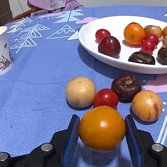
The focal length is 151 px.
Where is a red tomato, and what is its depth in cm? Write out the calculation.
Location: (105, 98)
Edge pixels: (94, 97), (118, 99)
Size in the image = √((118 − 94)² + (99 − 97)²) = 24 px
Real size ≈ 3.0 cm
Depth = focal length × real size / size in the image = 151 × 3.0 / 24 = 18.9 cm
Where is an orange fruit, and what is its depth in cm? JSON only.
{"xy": [102, 128], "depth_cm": 10.0}
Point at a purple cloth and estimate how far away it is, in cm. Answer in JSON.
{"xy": [54, 2], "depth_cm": 94.7}
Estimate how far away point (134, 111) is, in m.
0.18
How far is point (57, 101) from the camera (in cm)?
20.4
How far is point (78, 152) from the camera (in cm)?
15.0
